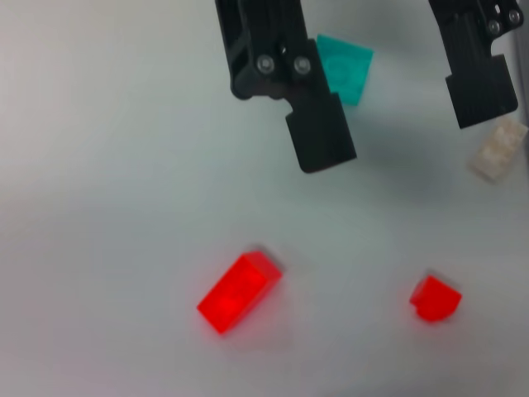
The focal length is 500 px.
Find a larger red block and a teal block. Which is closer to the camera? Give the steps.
Larger red block: pixel (240, 291), depth ~ 20.4 cm
Teal block: pixel (346, 68), depth ~ 26.1 cm
Compare the depths: 20.4 < 26.1
Answer: larger red block
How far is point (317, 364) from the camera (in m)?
0.210
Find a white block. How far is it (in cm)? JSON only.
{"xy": [498, 156], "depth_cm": 24.8}
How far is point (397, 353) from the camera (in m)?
0.214
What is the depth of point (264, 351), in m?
0.211
